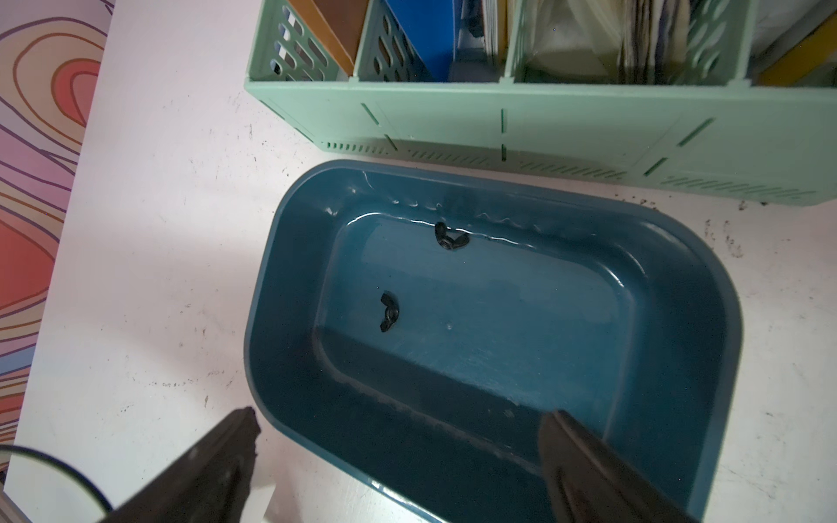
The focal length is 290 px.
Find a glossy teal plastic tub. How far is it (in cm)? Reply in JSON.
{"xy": [580, 313], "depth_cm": 19.1}
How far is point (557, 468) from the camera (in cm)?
8.6
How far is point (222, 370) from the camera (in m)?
0.29
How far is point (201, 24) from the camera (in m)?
0.35
